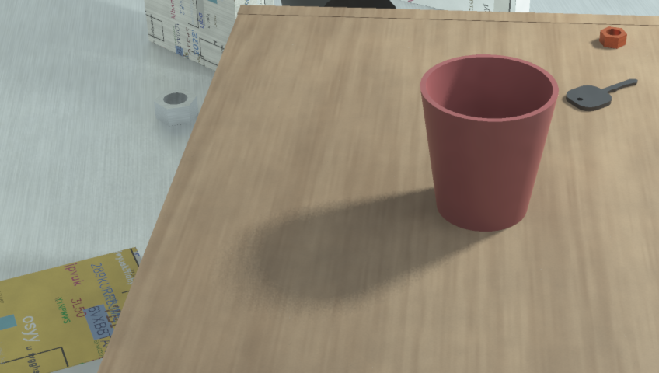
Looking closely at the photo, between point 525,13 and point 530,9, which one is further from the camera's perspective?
point 530,9

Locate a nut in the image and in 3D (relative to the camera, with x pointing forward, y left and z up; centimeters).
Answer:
(612,37), at (81.6, -19.5, 10.2)

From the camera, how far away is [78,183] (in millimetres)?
1131

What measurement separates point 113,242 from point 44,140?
20.0cm

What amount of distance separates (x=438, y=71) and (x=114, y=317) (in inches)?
15.81

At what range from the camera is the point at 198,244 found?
64.2 cm

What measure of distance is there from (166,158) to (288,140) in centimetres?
45.4

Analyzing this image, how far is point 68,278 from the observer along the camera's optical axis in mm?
972

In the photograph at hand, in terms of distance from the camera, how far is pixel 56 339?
2.984ft

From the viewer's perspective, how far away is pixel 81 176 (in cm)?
114.1

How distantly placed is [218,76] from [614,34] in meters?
0.277

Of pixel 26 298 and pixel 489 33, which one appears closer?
pixel 489 33

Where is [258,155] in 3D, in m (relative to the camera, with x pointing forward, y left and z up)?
(0.716, 0.043, 0.019)

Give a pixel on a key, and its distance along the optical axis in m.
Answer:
[595, 95], 0.760 m

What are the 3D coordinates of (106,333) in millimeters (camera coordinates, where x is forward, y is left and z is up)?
(914, 172, -114)

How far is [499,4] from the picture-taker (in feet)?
4.538

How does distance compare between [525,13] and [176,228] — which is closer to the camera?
[176,228]

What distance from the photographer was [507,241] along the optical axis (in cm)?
63.8

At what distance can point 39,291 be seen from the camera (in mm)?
959
